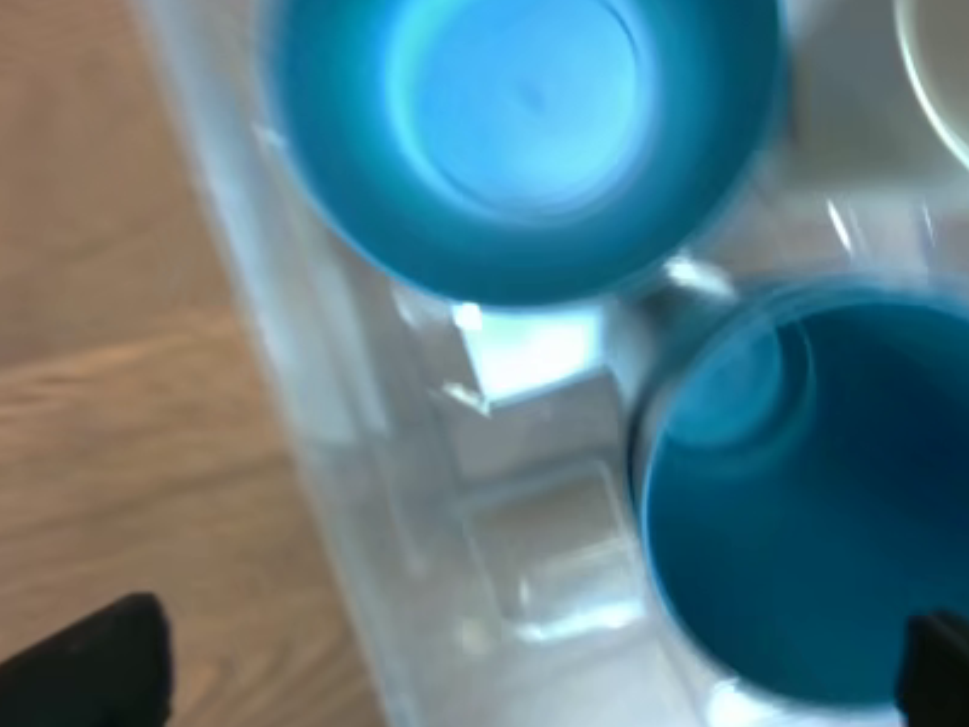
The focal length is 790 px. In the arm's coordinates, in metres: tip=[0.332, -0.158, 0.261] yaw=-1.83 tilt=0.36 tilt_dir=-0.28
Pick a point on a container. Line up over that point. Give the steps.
Container: pixel (446, 401)
Where the gripper would land: (537, 372)
Offset right in the image: about -0.042 m
Offset up in the image: about -0.014 m
Image right, in the arm's axes = (cos(yaw), sin(yaw)) = (cos(-1.83), sin(-1.83)) = (-0.256, -0.967)
Image up, in the arm's axes = (-sin(yaw), cos(yaw)) = (0.967, -0.256)
Move = offset right * image right + offset up * image up = -0.042 * (-0.256, -0.967) + (-0.014) * (0.967, -0.256) = (-0.003, 0.044) m
Goal = tip + move = (0.332, -0.158) + (-0.003, 0.044) = (0.329, -0.114) m
Length of the move = sqrt((-0.003)^2 + 0.044^2) = 0.044 m
Lined up before the move (within 0.02 m)? 0.044 >= 0.02, so no
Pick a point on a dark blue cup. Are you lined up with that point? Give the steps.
Dark blue cup: pixel (522, 66)
Where the gripper would land: (537, 372)
Offset right in the image: about -0.008 m
Offset up in the image: about 0.127 m
Image right, in the arm's axes = (cos(yaw), sin(yaw)) = (cos(-1.83), sin(-1.83)) = (-0.256, -0.967)
Image up, in the arm's axes = (-sin(yaw), cos(yaw)) = (0.967, -0.256)
Move = offset right * image right + offset up * image up = -0.008 * (-0.256, -0.967) + 0.127 * (0.967, -0.256) = (0.125, -0.025) m
Goal = tip + move = (0.332, -0.158) + (0.125, -0.025) = (0.457, -0.183) m
Length of the move = sqrt(0.125^2 + (-0.025)^2) = 0.127 m
Lined up (within 0.02 m)? 0.127 >= 0.02, so no
